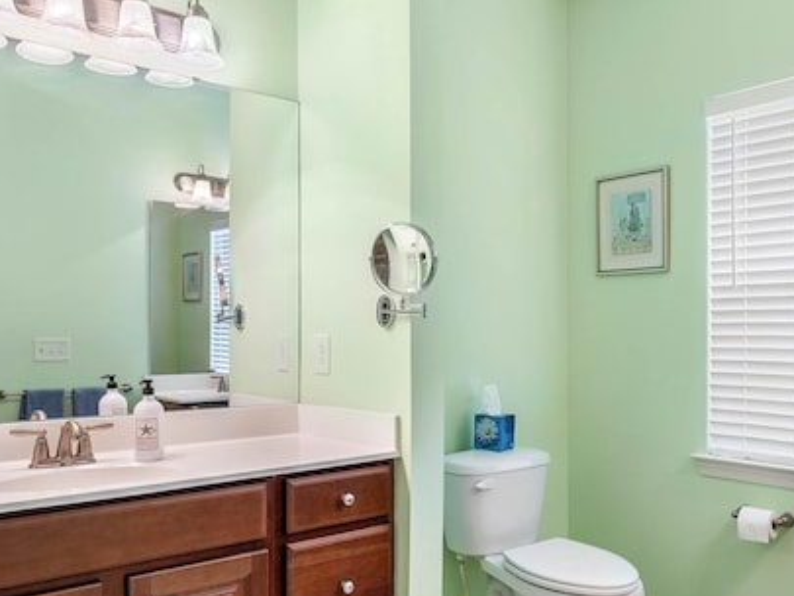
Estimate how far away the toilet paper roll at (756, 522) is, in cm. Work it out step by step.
Opposite edges: (736, 530), (776, 530)
Actual size ≈ 13.2 cm
Size in the image = 776 - 736 = 40 px
Focal length ≈ 730 px
Distance from the camera = focal length · actual size / size in the image = 730 · 13.2 / 40 = 240.9 cm
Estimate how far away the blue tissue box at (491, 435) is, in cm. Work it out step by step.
Opposite edges: (472, 433), (515, 433)
Actual size ≈ 15.8 cm
Size in the image = 515 - 472 = 43 px
Distance from the camera = focal length · actual size / size in the image = 730 · 15.8 / 43 = 268.2 cm
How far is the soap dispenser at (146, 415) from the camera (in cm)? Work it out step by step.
Opposite edges: (148, 378), (148, 461)
Actual size ≈ 22.6 cm
Size in the image = 461 - 378 = 83 px
Distance from the camera = focal length · actual size / size in the image = 730 · 22.6 / 83 = 198.8 cm
